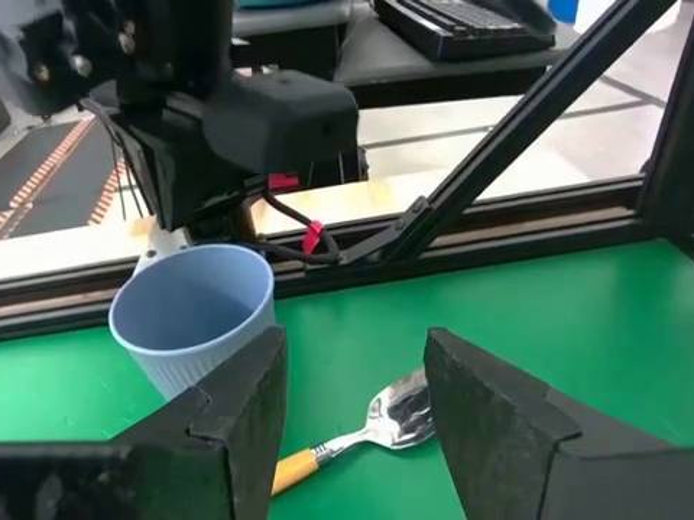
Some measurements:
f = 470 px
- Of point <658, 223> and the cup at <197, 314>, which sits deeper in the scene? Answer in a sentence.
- Point <658, 223> sits farther back.
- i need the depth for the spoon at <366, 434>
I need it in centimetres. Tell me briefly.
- Close to 26.6 cm.
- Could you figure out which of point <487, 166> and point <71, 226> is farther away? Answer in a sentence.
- My answer is point <71, 226>.
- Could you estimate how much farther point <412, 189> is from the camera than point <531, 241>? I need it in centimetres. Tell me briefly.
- Around 11.4 cm deeper.
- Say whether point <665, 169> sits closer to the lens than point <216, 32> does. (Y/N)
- N.
